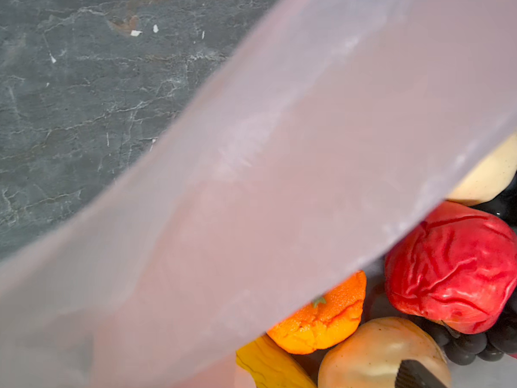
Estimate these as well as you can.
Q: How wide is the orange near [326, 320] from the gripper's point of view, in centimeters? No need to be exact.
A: 3 centimeters
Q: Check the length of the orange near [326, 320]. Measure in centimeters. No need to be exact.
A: 5 centimeters
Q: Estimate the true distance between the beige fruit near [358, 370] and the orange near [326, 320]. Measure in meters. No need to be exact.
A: 0.03 meters
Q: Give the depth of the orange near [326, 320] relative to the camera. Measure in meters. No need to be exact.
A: 0.15 meters
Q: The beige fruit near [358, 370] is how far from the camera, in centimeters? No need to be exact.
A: 15 centimeters
